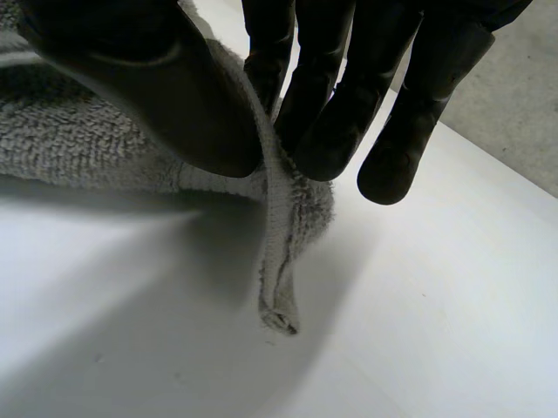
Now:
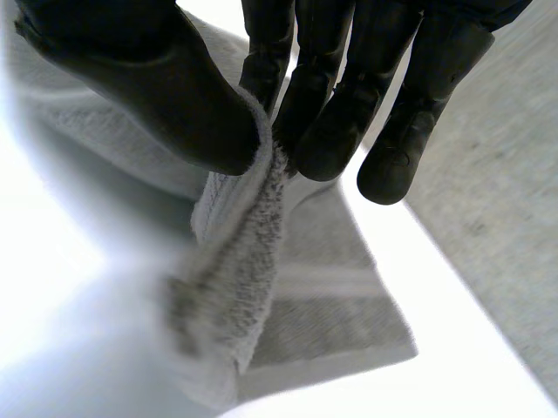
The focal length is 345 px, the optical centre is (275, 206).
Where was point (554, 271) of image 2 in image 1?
[508, 64]
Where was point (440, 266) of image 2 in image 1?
hidden
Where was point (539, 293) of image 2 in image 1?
[501, 92]
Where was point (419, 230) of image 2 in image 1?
hidden
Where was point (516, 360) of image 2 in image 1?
[499, 164]
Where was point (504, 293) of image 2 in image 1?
[470, 107]
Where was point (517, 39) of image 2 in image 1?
out of view
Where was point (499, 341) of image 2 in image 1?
[479, 152]
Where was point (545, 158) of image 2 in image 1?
out of view
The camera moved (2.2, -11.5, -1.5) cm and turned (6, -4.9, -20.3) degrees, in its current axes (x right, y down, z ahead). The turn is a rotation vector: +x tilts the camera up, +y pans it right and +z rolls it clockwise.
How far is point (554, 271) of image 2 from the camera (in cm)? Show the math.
In image 1: (508, 64)
Lens distortion: small
Without the rotation = (508, 64) rotated by (-6, 4.9, 20.3) degrees = (578, 193)
Shift in y = 193 − 271 = -78 px
Pixels from centre = 193 − 206 = -13 px
Depth = (focal length × move down − pixels from centre × move ahead) / shift = (345 × (-11.5) − (-13) × (-1.5)) / (-78) = (-3967.5 − 19.5) / (-78) = -3987 / (-78) = 51.1 cm
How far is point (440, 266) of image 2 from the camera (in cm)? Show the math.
In image 1: hidden, so can't triangulate
Estimated depth ≈ 56.0 cm
